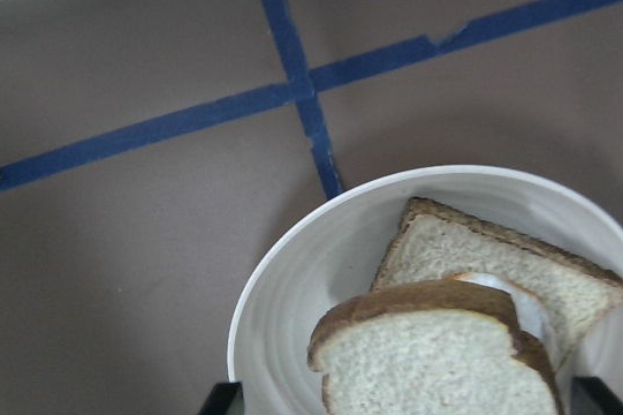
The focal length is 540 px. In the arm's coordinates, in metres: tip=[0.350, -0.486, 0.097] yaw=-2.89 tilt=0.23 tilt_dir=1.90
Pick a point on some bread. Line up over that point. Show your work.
Bread: at (442, 383)
Where the gripper would land: (391, 300)
Gap right in the image ≈ 0.021 m
Gap up in the image ≈ -0.038 m
Image right, in the arm's axes = (cos(yaw), sin(yaw)) = (cos(-2.89), sin(-2.89)) = (-0.969, -0.249)
Image up, in the arm's axes = (-sin(yaw), cos(yaw)) = (0.249, -0.969)
Move = gap right · image right + gap up · image up = 0.021 · (-0.969, -0.249) + (-0.038) · (0.249, -0.969) = (-0.030, 0.032) m
Target = tip + move = (0.350, -0.486) + (-0.030, 0.032) = (0.320, -0.454) m
Length of the move = √((-0.030)² + 0.032²) = 0.044 m
Lined up to begin with (within 0.02 m)? 0.044 ≥ 0.02, so no
